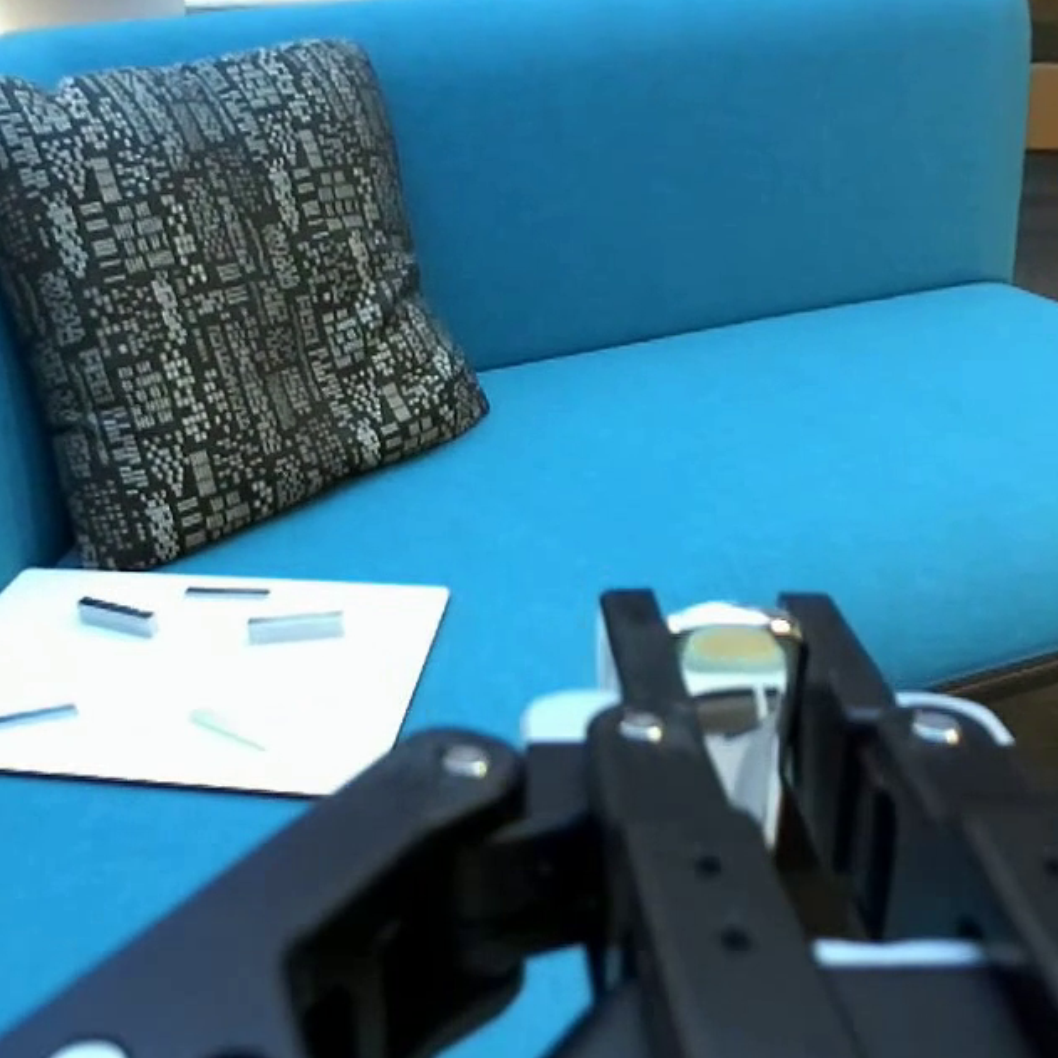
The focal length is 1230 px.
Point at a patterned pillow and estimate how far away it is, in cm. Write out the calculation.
Position in the image: (185, 197)
Opposite edges: (141, 68), (296, 505)
Span in pixels = √((296 - 141)² + (505 - 68)²) = 464 px
Actual span ≈ 31.3 cm
Depth = focal length × actual span / span in pixels = 1230 × 31.3 / 464 = 83.0 cm
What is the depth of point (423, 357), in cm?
95.3
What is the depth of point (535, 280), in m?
1.091
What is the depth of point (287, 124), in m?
0.883
